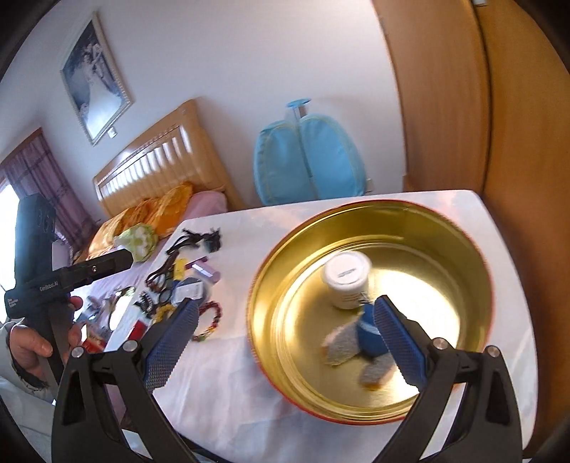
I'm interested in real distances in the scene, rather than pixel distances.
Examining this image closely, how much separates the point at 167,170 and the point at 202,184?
0.312 meters

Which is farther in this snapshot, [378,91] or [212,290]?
[378,91]

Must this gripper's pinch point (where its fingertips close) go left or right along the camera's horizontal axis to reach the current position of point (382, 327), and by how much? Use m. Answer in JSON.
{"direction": "right", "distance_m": 0.047}

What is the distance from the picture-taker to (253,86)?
35.71 inches

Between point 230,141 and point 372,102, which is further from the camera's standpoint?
point 230,141

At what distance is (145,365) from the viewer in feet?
0.192

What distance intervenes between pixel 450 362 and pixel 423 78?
74.1cm

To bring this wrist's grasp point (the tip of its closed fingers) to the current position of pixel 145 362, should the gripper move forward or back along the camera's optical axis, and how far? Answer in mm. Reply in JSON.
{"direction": "back", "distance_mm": 70}

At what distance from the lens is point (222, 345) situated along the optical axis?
283 mm

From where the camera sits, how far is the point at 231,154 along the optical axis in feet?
4.040

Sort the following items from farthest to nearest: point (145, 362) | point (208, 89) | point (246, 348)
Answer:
point (208, 89) > point (246, 348) > point (145, 362)

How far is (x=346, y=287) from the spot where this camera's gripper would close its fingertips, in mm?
115

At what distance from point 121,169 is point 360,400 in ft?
6.851

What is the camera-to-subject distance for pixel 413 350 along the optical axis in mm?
65

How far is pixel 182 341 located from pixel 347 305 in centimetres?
20.4

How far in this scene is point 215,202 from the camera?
1194 mm

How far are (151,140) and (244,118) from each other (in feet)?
2.327

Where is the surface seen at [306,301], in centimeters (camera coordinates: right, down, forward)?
(2.7, 8.9, 29.3)

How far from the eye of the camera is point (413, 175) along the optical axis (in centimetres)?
92.9

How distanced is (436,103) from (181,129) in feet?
4.136

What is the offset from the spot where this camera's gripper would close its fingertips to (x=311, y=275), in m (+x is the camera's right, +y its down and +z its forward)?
(0.034, 0.021, 0.191)

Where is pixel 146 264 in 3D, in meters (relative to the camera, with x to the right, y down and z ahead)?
(-0.738, 0.144, 0.969)

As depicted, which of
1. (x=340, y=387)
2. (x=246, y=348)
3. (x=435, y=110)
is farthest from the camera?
(x=435, y=110)

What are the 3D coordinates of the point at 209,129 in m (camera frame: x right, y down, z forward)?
(-0.461, -0.637, 1.122)

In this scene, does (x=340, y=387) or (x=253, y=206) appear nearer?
(x=340, y=387)

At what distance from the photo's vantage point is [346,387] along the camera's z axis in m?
0.191

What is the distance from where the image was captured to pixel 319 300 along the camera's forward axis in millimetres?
289
